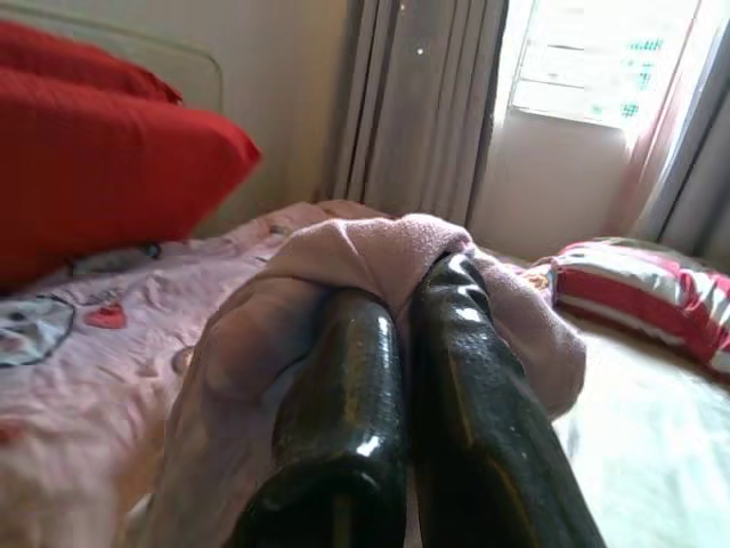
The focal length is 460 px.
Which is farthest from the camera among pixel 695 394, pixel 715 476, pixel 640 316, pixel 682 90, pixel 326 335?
pixel 682 90

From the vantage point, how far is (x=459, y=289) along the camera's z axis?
84 mm

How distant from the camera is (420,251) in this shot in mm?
93

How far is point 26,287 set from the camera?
87.3cm

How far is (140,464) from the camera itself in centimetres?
53.5

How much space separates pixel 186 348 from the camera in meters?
0.737

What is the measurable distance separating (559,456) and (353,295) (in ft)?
0.144

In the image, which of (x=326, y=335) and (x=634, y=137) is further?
(x=634, y=137)

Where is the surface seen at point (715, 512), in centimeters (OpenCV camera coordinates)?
(50.5, 34.3, 64.3)

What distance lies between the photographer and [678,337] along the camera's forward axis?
3.432 ft

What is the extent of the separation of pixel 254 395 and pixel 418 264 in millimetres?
45

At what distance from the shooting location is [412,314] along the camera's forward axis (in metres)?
0.082

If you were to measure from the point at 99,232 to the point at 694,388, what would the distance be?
1.231 meters

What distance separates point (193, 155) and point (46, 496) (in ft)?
1.954

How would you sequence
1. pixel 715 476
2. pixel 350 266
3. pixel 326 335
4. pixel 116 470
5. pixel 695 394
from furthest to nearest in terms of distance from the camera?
pixel 695 394 → pixel 715 476 → pixel 116 470 → pixel 350 266 → pixel 326 335

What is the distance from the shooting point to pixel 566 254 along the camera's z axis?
1.246 meters

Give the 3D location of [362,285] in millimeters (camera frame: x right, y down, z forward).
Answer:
(0, 3, 91)

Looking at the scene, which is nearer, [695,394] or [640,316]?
[695,394]

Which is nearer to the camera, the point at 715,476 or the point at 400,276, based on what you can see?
the point at 400,276

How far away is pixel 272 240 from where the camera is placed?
3.895 ft

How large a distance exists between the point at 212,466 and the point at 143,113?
0.812 meters

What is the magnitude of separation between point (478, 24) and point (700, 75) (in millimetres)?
664

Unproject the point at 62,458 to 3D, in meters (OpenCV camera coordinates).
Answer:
(-0.341, 0.216, 0.524)
